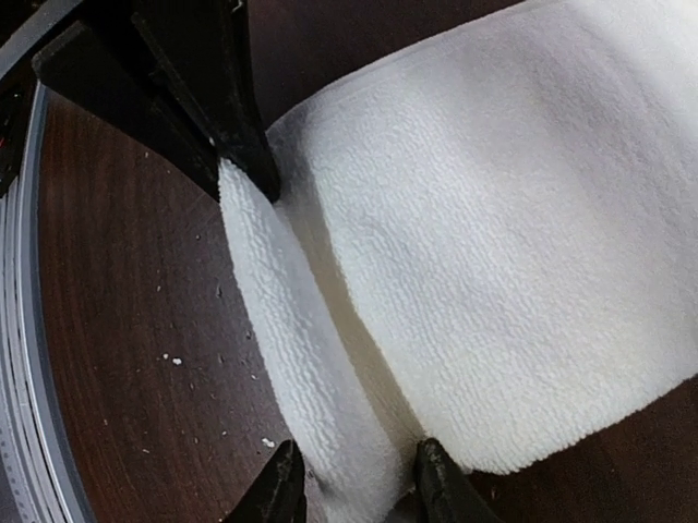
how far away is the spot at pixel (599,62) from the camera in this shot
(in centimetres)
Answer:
Roughly 8.8 centimetres.
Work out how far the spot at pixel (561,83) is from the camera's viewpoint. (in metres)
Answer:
That's 0.092 metres.
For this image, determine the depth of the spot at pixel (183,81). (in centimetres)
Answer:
The camera is 7.2 centimetres from the spot at pixel (183,81).
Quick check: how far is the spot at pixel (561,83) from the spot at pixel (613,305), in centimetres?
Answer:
Best guess: 6.7 centimetres.
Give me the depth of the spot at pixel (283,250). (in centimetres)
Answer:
That's 9.9 centimetres.
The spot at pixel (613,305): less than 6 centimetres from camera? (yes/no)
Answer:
No.
